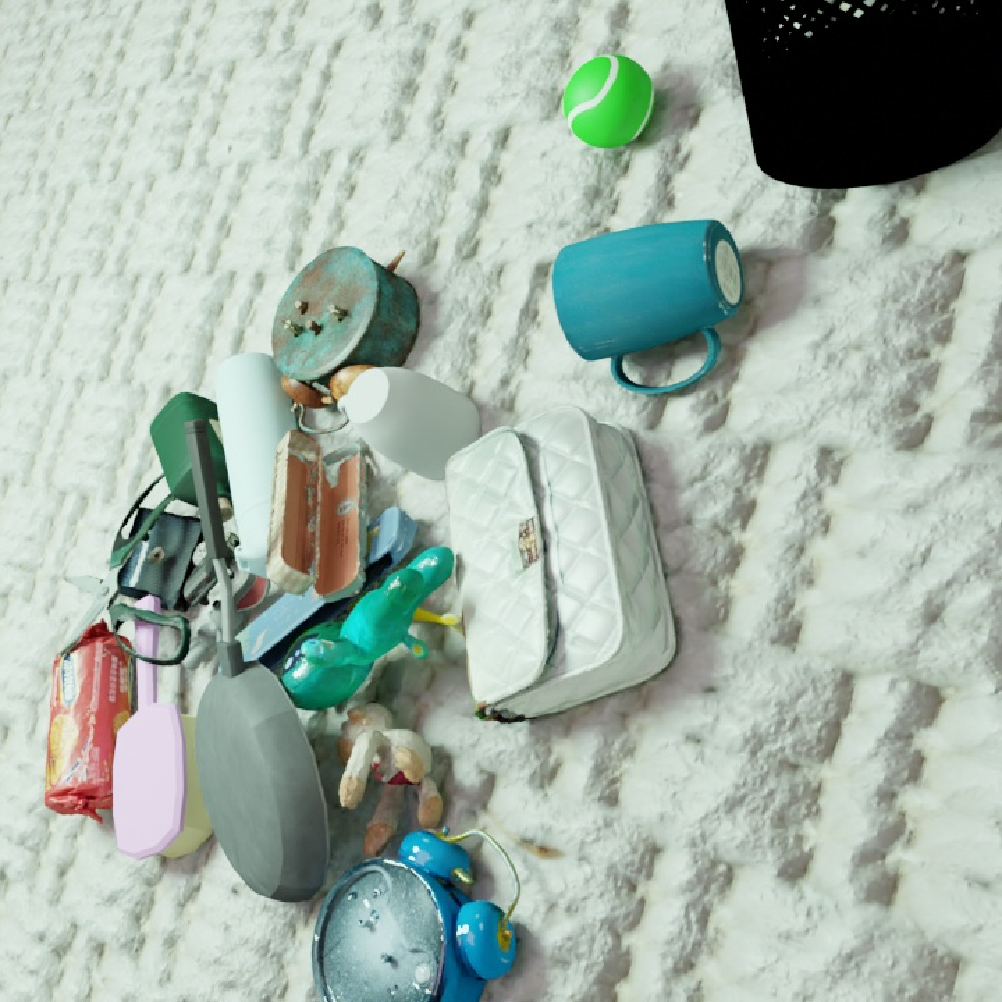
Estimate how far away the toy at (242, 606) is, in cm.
108.7
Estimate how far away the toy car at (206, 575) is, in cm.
109.1
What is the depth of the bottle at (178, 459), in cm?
114.8
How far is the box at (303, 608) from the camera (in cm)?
99.6
